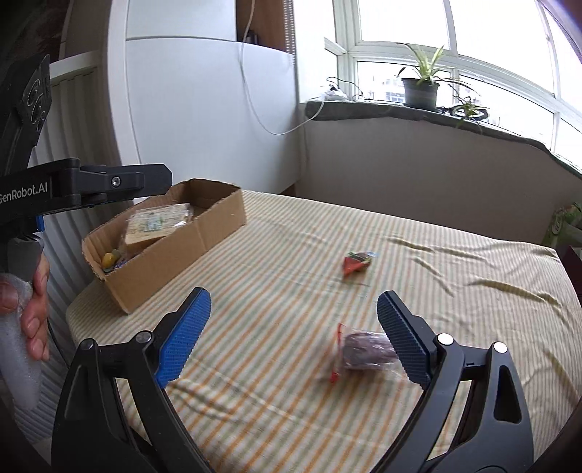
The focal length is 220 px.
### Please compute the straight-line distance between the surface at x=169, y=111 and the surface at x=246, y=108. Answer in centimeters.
24.7 centimeters.

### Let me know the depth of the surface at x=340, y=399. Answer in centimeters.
13.8 centimeters.

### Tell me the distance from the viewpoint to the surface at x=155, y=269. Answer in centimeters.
23.7 centimeters.

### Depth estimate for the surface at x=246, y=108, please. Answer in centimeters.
54.7 centimeters.

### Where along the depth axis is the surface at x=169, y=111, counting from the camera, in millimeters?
354 millimeters.

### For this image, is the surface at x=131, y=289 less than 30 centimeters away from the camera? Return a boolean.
True

